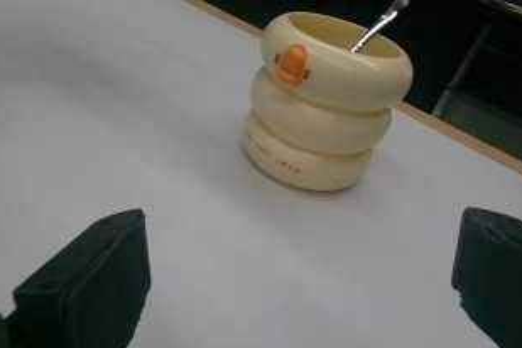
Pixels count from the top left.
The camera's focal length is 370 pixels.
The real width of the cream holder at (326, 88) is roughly 9.3 cm.
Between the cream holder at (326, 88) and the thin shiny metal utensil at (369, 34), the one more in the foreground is the cream holder.
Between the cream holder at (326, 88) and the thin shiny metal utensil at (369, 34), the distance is 7.0 cm.
